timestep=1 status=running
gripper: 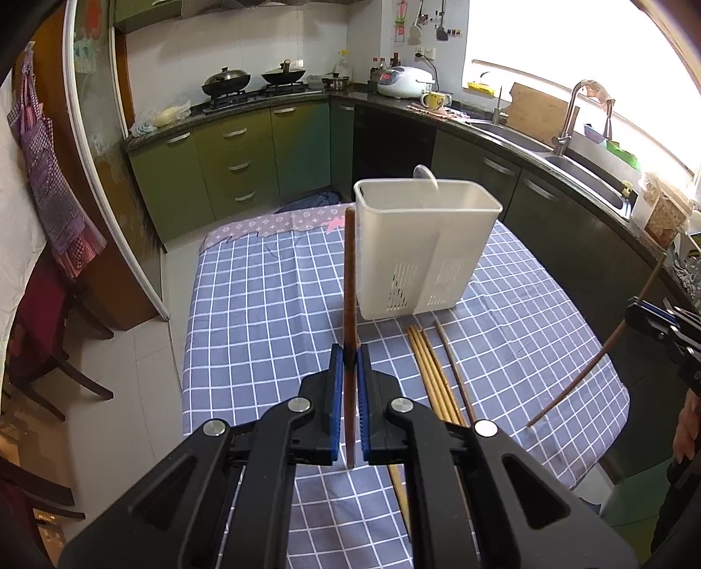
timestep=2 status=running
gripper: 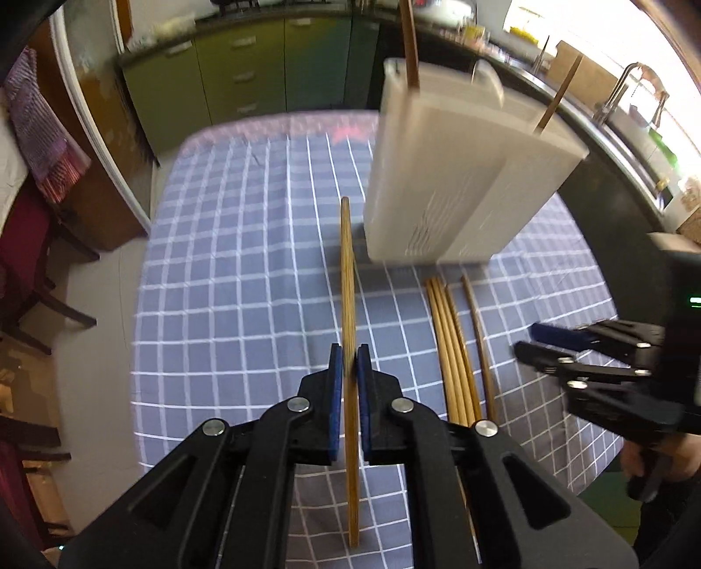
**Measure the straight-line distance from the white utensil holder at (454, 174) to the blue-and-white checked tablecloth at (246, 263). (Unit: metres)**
About 0.184 m.

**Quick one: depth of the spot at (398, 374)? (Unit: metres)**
About 0.199 m.

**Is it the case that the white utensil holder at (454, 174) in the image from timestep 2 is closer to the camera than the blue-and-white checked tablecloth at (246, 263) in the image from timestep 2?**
Yes.

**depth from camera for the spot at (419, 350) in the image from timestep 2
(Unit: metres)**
About 0.209 m.

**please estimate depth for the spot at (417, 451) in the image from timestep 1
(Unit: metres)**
About 0.059 m.

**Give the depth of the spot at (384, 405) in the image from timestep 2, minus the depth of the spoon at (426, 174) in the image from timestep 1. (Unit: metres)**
-0.173 m.

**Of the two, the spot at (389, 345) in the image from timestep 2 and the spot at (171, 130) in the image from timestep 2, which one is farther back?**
The spot at (171, 130) in the image from timestep 2.

